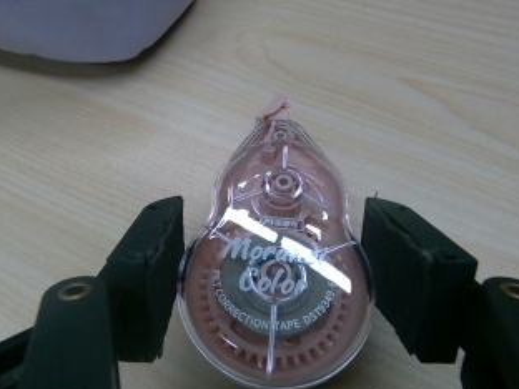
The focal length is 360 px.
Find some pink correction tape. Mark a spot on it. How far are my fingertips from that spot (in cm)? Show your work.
Where the fingertips would meet: pixel (270, 220), depth ≈ 11.2 cm
Pink correction tape: pixel (275, 300), depth ≈ 7.7 cm
Forward = object depth - fingertip depth = 7.7 - 11.2 = -3.5 cm
Right of the fingertips ≈ -0.2 cm
Down from the fingertips ≈ 1.5 cm
Distance = √(forward² + right² + down²) = √((-3.5)² + (-0.2)² + 1.5²) = 3.8 cm
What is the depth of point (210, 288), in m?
0.080
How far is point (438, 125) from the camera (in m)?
0.153
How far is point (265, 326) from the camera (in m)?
0.076
